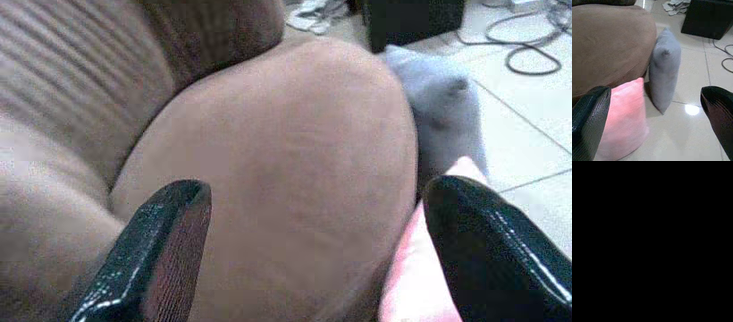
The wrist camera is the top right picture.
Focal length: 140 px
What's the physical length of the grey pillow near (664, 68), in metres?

0.421 metres

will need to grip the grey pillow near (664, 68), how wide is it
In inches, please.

5.5 inches

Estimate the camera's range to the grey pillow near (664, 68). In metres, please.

0.590 metres

